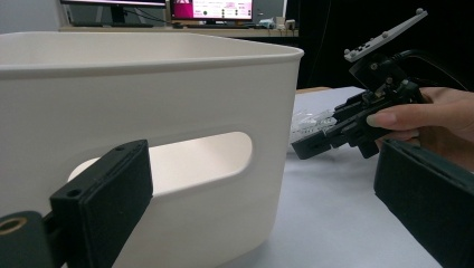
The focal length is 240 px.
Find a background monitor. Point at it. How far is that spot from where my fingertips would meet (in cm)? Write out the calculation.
Where the fingertips would meet: at (257, 150), depth ≈ 11.4 cm
Background monitor: at (202, 13), depth ≈ 171.0 cm
Forward = object depth − fingertip depth = 171.0 − 11.4 = 159.6 cm
Right of the fingertips ≈ -25.3 cm
Down from the fingertips ≈ -85.8 cm
Total distance = √(forward² + right² + down²) = √(159.6² + (-25.3)² + (-85.8)²) = 183.0 cm
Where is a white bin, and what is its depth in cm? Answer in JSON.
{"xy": [101, 91], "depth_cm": 9.0}
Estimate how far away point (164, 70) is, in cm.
9.8
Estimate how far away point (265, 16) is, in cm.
241.3
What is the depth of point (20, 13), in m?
1.110
